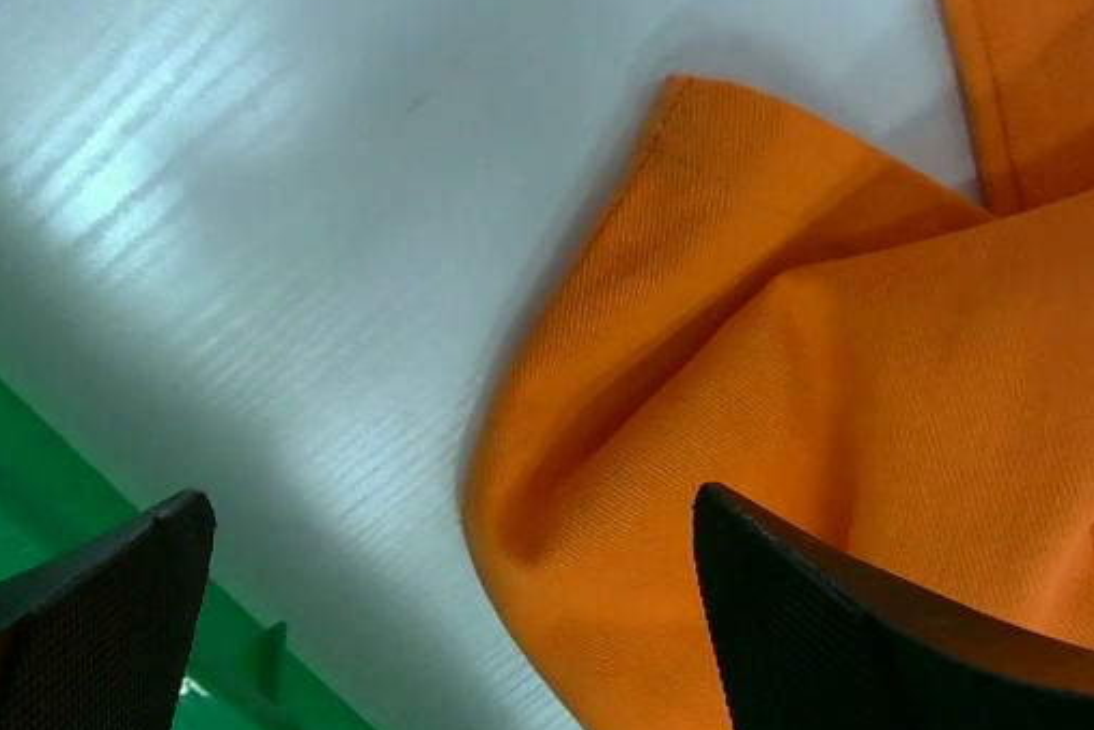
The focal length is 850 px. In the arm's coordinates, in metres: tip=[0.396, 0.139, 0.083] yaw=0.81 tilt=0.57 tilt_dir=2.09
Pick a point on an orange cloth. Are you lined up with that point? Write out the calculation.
Orange cloth: at (789, 321)
Going straight down, the gripper lands at: (396, 379)
Offset right in the image ≈ 0.096 m
Offset up in the image ≈ 0.015 m
Image right, in the arm's axes = (cos(yaw), sin(yaw)) = (cos(0.81), sin(0.81)) = (0.689, 0.724)
Image up, in the arm's axes = (-sin(yaw), cos(yaw)) = (-0.724, 0.689)
Move = offset right × image right + offset up × image up = 0.096 × (0.689, 0.724) + 0.015 × (-0.724, 0.689) = (0.055, 0.080) m
New position = tip + move = (0.396, 0.139) + (0.055, 0.080) = (0.451, 0.219) m
Distance to move = √(0.055² + 0.080²) = 0.097 m
Lined up (within 0.02 m)? 0.097 ≥ 0.02, so no
